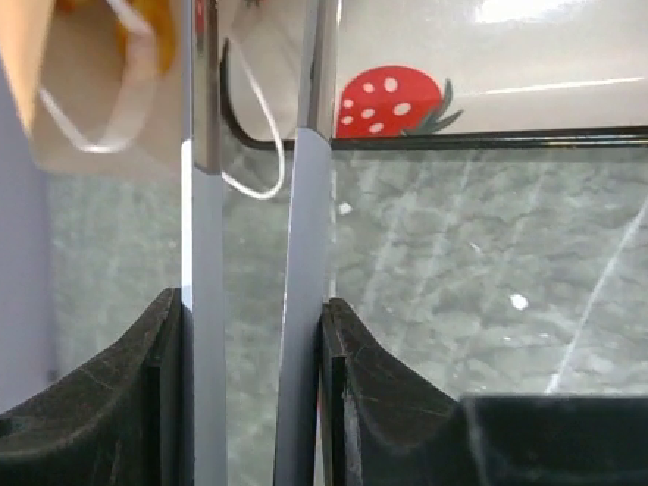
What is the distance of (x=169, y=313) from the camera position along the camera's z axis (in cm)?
13.0

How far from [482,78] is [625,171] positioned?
0.071 meters

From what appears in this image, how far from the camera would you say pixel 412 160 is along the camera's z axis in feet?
1.021

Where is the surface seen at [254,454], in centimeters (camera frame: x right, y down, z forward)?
(-4.9, 14.6, 44.2)

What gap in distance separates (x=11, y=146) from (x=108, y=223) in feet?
0.713

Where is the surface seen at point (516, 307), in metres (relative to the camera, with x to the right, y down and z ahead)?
(0.081, 0.027, 0.276)

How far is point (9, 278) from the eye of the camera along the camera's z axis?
0.737m

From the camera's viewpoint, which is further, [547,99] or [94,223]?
[94,223]

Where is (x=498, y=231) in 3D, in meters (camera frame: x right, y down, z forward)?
(0.074, -0.005, 0.278)

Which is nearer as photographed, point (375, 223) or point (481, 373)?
point (481, 373)

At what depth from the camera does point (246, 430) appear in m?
0.448

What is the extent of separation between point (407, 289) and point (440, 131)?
0.270ft

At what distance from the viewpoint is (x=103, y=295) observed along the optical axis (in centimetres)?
62.9

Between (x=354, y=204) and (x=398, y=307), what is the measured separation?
0.060m

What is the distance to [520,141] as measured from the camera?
10.03 inches

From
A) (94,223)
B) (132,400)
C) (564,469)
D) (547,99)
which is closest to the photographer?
(564,469)

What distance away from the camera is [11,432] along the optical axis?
7.1 centimetres

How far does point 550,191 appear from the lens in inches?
10.20

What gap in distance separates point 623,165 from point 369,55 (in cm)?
13.8

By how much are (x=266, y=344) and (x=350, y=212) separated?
12.2cm

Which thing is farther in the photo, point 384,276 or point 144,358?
point 384,276

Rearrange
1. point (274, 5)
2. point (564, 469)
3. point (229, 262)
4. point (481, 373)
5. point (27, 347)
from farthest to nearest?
point (27, 347) > point (229, 262) > point (274, 5) > point (481, 373) > point (564, 469)

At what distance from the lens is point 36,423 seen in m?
0.075
